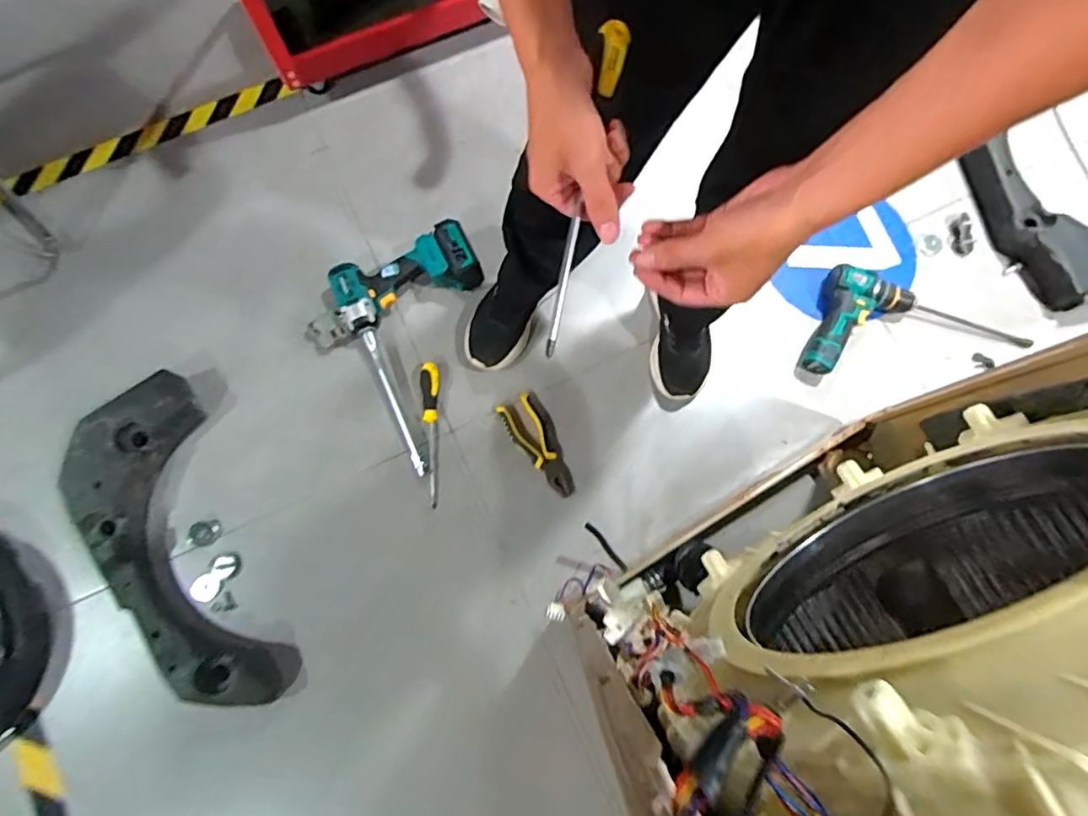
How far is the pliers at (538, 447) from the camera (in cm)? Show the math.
Edge pixels: (514, 399), (571, 495)
Real size across the view ≈ 19.3 cm
Apparent size = √((571 − 514)² + (495 − 399)²) = 112 px
Focal length ≈ 570 px
Distance = focal length × real size / apparent size = 570 × 19.3 / 112 = 98.2 cm
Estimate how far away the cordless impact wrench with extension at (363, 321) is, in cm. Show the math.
Edge pixels: (453, 220), (417, 476)
Real size across the view ≈ 46.0 cm
Apparent size = √((453 − 417)² + (476 − 220)²) = 259 px
Distance = focal length × real size / apparent size = 570 × 46.0 / 259 = 101.2 cm
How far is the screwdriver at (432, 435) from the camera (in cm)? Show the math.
Edge pixels: (425, 361), (436, 508)
Real size across the view ≈ 25.6 cm
Apparent size = √((436 − 425)² + (508 − 361)²) = 147 px
Distance = focal length × real size / apparent size = 570 × 25.6 / 147 = 99.3 cm
